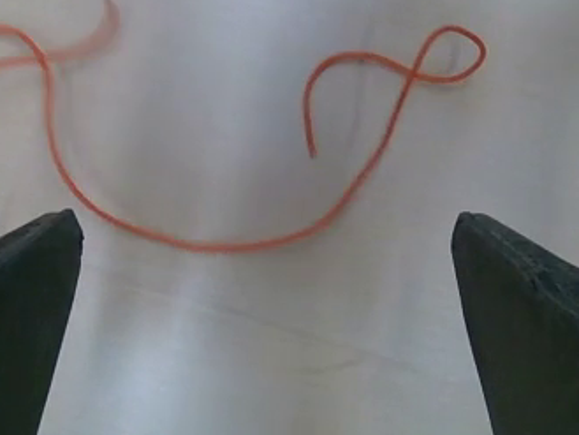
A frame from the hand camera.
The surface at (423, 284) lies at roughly 22.5 centimeters from the camera.
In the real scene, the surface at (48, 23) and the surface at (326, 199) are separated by 10.6 centimeters, point to point.
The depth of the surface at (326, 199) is 22.2 centimeters.
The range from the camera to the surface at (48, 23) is 21.6 centimeters.
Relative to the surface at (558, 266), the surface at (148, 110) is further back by 10.9 centimeters.
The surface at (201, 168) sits 22.0 centimeters from the camera.
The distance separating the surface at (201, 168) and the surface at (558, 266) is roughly 13.3 centimeters.
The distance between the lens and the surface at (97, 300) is 22.2 centimeters.
